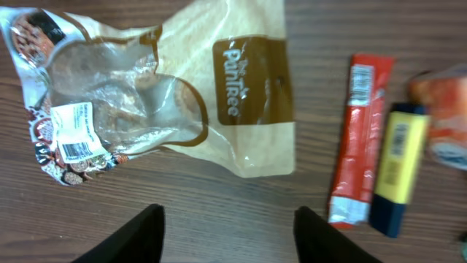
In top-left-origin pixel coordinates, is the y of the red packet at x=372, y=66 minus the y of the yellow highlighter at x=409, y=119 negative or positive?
negative
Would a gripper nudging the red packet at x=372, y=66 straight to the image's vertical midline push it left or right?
left
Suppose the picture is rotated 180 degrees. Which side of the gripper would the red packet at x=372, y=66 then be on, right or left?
left
